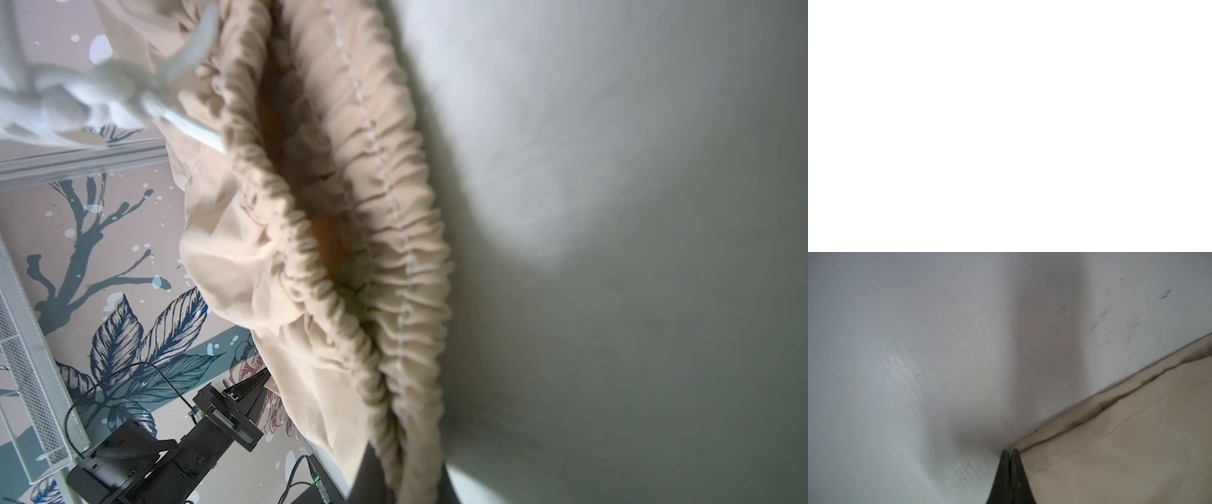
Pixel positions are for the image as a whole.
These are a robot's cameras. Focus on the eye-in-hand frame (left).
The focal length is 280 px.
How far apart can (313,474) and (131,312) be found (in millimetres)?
533

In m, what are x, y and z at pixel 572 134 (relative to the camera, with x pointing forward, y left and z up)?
(0.034, -0.020, 0.013)

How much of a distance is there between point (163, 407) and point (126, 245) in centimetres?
36.1

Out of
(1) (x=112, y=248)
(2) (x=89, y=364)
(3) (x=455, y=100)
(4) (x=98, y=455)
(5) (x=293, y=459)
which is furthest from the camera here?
(5) (x=293, y=459)

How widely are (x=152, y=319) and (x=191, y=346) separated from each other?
0.332ft

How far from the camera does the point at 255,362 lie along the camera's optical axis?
733 millimetres

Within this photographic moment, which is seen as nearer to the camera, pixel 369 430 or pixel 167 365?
pixel 369 430

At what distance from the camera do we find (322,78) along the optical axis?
2.17 inches

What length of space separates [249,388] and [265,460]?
39.0 centimetres

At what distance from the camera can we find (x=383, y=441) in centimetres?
6.9

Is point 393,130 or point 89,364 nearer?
point 393,130

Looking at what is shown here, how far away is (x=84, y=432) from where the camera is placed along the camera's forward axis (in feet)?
1.863

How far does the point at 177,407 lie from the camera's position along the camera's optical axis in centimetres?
64.3

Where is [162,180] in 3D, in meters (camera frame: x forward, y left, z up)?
(0.723, 0.614, 0.162)

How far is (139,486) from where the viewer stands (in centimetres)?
35.6

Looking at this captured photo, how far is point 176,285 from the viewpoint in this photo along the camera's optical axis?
2.265 ft

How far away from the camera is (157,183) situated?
717 mm
